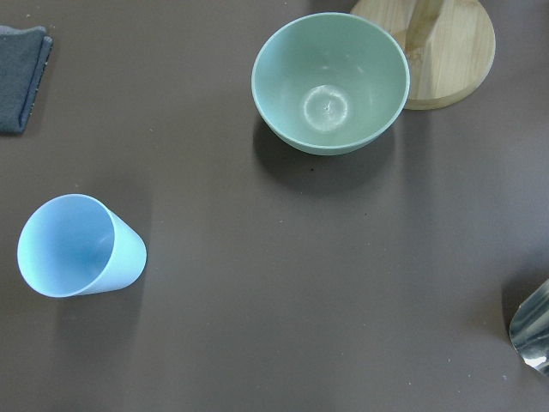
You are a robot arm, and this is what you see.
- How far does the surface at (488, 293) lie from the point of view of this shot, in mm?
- ~334 millimeters
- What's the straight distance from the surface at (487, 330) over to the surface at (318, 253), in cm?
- ~15.1 centimeters
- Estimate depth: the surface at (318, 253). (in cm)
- ~35.6 centimeters
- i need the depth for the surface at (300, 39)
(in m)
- ~0.368 meters
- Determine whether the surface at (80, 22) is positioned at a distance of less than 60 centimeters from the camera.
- yes
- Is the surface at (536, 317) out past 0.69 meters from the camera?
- no
